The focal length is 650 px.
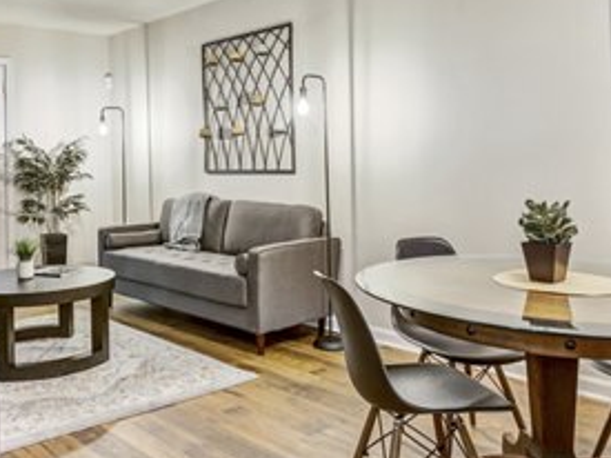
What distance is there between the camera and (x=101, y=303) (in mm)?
3611

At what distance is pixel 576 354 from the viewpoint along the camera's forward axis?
5.38 ft

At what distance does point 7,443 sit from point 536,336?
215 cm

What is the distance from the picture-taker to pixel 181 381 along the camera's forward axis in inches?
134

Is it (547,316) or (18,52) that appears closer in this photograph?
(547,316)

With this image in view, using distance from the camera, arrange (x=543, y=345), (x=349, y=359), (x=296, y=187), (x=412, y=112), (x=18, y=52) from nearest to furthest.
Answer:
(x=543, y=345), (x=349, y=359), (x=412, y=112), (x=296, y=187), (x=18, y=52)

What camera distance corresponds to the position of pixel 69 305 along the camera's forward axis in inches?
158

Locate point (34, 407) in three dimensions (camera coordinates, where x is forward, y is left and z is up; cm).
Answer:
(299, 128, -84)

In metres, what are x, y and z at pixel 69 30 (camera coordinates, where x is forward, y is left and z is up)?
(6.05, 2.30, 1.94)

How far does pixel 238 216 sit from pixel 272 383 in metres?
1.73

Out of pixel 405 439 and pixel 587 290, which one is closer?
pixel 587 290

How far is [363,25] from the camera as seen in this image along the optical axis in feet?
13.8

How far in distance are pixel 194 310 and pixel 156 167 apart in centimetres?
210

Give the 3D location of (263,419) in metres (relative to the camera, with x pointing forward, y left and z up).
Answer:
(2.98, 0.20, -0.86)

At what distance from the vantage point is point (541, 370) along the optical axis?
2071 millimetres

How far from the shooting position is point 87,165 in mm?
6313

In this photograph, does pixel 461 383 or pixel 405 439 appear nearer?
pixel 461 383

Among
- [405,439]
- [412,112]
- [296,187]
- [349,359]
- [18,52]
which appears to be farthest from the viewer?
[18,52]

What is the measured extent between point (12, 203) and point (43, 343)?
2.32 meters

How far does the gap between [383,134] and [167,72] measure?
253cm

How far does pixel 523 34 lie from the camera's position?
3457 millimetres

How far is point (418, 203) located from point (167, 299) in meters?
1.89

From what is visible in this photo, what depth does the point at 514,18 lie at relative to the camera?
3.48 m
